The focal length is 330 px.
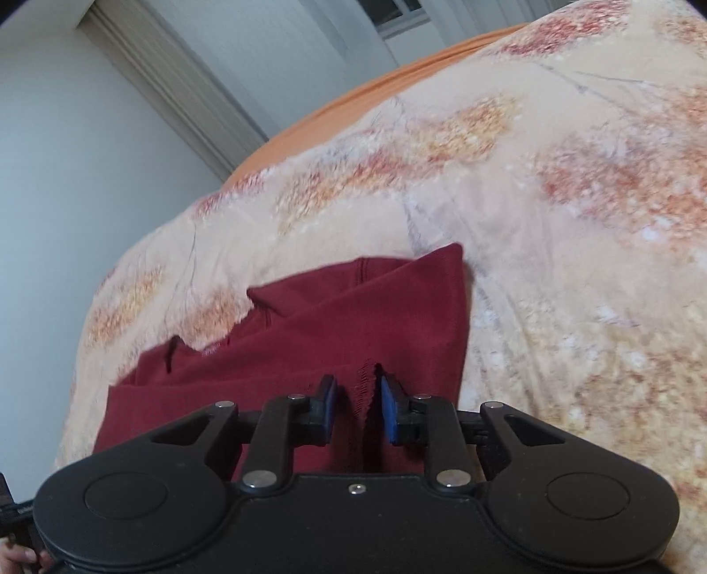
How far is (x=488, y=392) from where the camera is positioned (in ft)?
0.442

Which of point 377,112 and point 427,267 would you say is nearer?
point 427,267

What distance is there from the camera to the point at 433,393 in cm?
13.9

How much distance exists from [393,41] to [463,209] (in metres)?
2.204

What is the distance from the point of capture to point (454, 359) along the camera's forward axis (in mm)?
147

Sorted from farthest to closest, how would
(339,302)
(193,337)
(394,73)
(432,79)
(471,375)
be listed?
1. (394,73)
2. (432,79)
3. (193,337)
4. (339,302)
5. (471,375)

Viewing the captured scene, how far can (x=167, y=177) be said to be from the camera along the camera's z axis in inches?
75.08

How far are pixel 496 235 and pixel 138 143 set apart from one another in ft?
8.062

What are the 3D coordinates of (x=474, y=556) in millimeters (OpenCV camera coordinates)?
(17, 38, 37)

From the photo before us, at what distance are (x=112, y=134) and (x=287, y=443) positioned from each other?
2.437 m

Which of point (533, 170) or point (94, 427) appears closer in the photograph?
point (533, 170)

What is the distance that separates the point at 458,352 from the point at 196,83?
260.9 centimetres

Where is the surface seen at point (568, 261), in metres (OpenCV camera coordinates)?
(0.106, -0.022, 0.143)

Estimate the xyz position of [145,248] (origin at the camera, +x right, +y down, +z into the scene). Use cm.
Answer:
(-42.4, -11.1, 55.3)

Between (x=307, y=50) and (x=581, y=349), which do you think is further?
(x=307, y=50)

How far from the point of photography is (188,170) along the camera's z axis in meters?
2.100

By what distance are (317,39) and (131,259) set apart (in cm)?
197.5

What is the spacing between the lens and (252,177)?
42.9cm

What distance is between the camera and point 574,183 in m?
0.163

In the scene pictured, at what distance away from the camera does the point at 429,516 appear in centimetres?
4.7

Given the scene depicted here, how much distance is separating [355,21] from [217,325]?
7.232ft

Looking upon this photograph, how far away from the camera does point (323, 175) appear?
349 mm

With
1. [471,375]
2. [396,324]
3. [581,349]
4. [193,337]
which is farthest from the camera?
[193,337]
